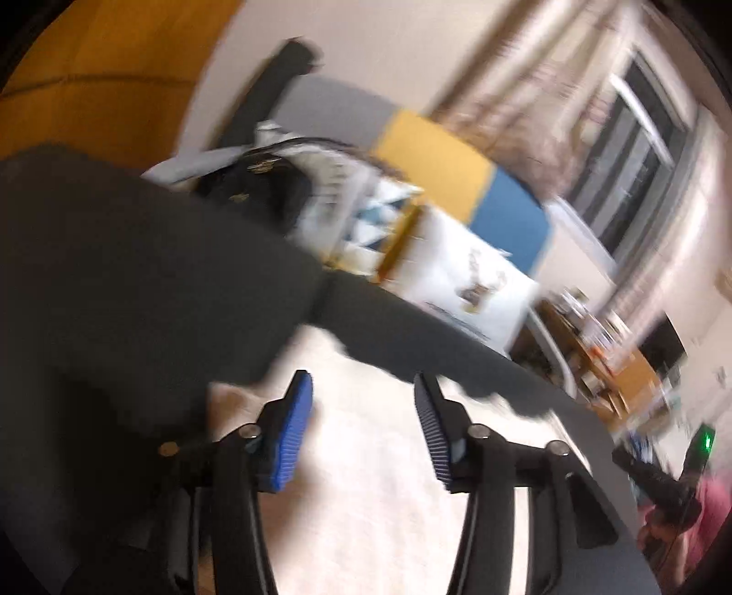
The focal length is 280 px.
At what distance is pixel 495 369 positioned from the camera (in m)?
0.41

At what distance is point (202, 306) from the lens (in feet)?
0.77

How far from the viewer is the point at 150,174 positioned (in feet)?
1.32

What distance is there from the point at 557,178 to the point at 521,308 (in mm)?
518

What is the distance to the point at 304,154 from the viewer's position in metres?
0.69

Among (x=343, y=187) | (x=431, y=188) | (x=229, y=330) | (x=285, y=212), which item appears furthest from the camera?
(x=431, y=188)

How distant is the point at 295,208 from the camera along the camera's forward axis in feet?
2.11

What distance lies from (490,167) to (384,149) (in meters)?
0.38

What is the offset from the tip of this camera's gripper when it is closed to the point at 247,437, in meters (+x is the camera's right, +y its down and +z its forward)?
(-0.034, 0.005, -0.057)

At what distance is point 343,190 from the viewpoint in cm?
72.0

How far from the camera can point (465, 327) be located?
2.881 feet

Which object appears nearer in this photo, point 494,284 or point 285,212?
point 285,212

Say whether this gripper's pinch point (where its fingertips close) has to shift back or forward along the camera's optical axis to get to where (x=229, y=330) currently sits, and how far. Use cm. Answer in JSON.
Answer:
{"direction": "forward", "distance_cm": 10.1}

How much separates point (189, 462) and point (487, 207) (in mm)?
1021

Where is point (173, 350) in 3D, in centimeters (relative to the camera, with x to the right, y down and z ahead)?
(-14.9, 3.6, 18.6)

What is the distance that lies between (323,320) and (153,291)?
18.3 cm

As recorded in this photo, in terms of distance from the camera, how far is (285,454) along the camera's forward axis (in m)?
0.08

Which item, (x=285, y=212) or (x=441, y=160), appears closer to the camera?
(x=285, y=212)

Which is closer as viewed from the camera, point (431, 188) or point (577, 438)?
point (577, 438)

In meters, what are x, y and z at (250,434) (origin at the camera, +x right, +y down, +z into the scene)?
(-0.034, 0.040, 0.076)

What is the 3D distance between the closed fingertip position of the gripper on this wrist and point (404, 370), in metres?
0.19

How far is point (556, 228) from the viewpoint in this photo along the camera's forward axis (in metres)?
1.12

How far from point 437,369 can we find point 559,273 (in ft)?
4.37

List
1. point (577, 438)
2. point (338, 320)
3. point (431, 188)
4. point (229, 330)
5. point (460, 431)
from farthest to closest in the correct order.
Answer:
point (431, 188) > point (577, 438) > point (338, 320) > point (229, 330) > point (460, 431)

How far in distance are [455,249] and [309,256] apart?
0.55 metres

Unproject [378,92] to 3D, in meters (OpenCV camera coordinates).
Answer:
(0.067, -0.849, 0.890)

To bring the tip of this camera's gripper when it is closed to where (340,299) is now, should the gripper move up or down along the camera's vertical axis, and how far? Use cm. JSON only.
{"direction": "up", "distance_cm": 4.3}
